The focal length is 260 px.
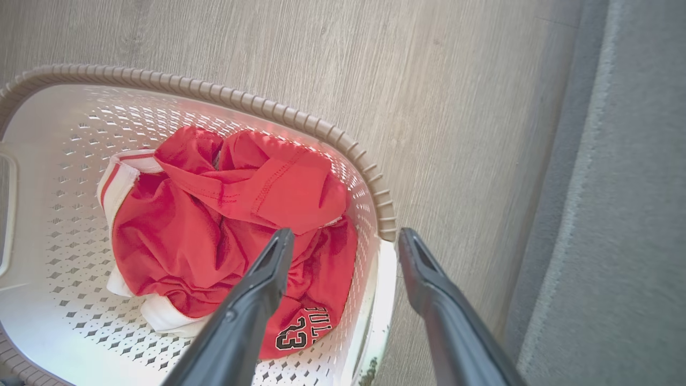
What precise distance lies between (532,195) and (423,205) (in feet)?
0.41

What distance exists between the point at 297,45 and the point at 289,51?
0.044ft

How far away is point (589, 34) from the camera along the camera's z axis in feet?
0.93

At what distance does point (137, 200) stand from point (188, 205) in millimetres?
39

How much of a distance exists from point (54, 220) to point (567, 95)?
51.9 cm

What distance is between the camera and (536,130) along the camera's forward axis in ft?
0.96

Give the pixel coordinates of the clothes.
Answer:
[225,215]

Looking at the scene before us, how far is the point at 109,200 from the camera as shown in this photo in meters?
0.20

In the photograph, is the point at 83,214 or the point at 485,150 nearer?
the point at 83,214

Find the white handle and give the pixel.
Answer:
(383, 300)

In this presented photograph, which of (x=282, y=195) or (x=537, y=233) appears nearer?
(x=282, y=195)

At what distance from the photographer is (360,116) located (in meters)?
0.33

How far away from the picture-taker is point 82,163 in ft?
0.65

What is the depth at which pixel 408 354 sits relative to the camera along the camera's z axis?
30.8cm

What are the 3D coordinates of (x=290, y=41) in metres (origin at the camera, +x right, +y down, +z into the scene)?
(-0.069, -0.199, 0.349)

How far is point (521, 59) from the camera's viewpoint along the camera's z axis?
29.8cm

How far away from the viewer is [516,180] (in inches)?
11.67

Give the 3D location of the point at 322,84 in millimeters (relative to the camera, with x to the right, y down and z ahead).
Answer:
(-25, -135, 338)
